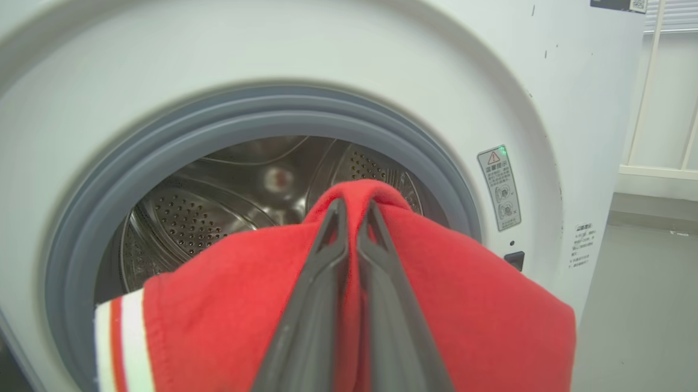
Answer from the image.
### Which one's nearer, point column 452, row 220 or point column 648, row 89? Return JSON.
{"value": "point column 452, row 220"}

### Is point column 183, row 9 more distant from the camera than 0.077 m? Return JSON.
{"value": true}

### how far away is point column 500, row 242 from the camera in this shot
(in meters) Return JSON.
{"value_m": 0.272}

